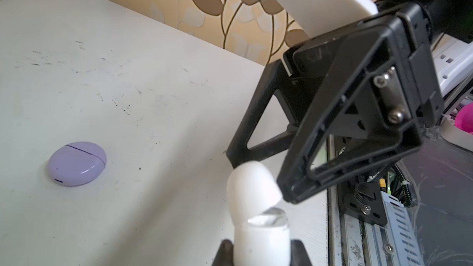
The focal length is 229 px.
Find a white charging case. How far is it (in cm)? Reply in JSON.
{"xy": [261, 265], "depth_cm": 7.4}
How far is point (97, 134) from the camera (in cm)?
29.5
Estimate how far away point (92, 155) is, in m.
0.249
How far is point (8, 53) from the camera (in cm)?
35.5
